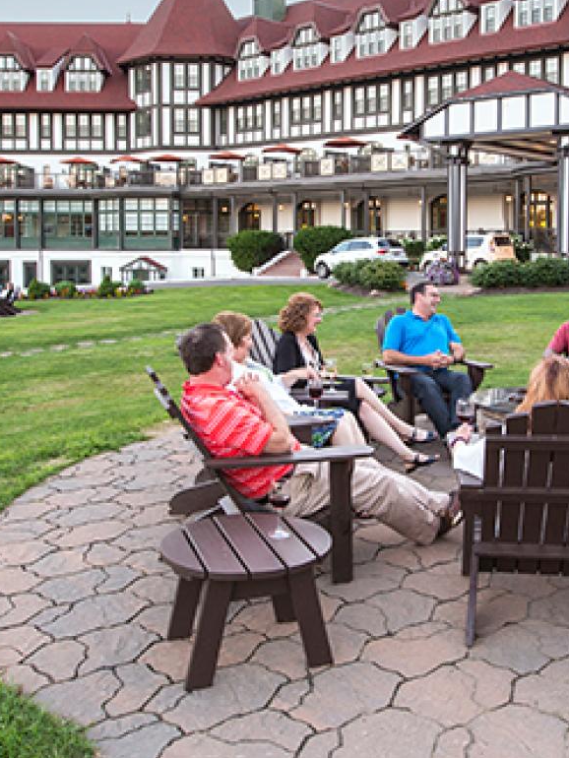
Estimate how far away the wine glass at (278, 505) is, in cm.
435.2
